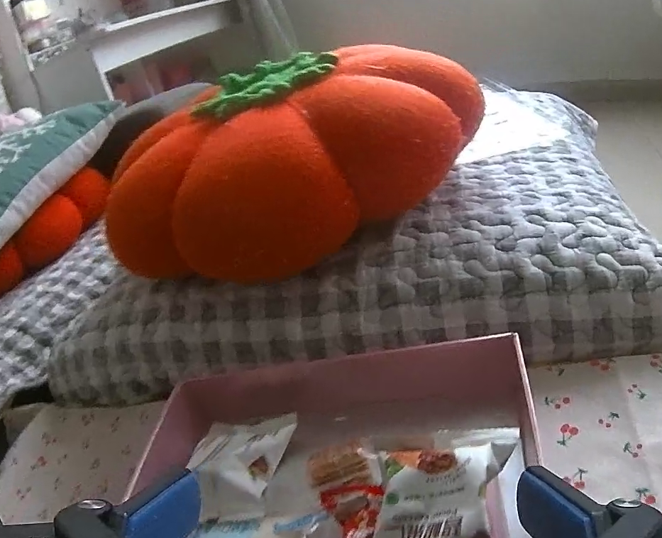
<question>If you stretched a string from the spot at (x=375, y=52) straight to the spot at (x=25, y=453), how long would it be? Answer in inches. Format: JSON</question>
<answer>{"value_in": 20.5}</answer>
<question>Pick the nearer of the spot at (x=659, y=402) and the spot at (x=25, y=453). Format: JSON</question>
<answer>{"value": "spot at (x=659, y=402)"}</answer>
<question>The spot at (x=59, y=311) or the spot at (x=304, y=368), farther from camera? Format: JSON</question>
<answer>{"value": "spot at (x=59, y=311)"}</answer>
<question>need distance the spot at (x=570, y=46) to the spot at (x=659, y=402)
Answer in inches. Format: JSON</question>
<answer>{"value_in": 78.7}</answer>
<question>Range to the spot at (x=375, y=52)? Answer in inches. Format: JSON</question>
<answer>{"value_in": 19.3}</answer>
